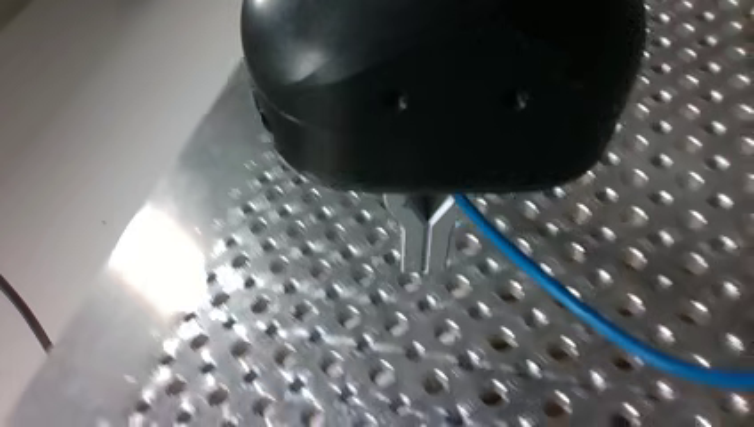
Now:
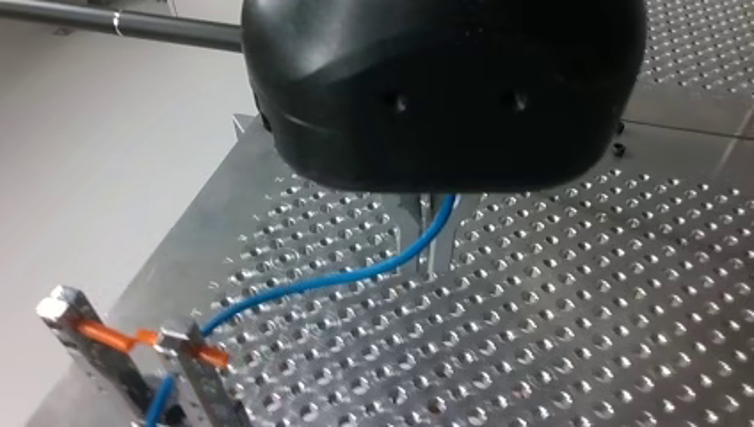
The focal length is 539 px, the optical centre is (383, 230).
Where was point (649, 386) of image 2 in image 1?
out of view
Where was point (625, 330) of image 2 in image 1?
out of view
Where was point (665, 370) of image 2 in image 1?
out of view
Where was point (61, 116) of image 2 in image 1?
[162, 63]
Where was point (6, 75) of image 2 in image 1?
[107, 38]
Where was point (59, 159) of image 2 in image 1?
[168, 100]
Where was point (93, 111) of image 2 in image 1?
[188, 53]
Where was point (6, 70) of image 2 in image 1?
[106, 33]
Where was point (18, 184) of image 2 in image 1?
[139, 127]
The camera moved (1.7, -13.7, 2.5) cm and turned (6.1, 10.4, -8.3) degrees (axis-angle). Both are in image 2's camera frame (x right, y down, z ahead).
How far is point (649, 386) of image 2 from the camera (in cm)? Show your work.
Match in image 1: out of view, so can't triangulate
Depth ≈ 28.1 cm
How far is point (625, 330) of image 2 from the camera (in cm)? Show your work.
Match in image 1: out of view, so can't triangulate
Depth ≈ 30.4 cm
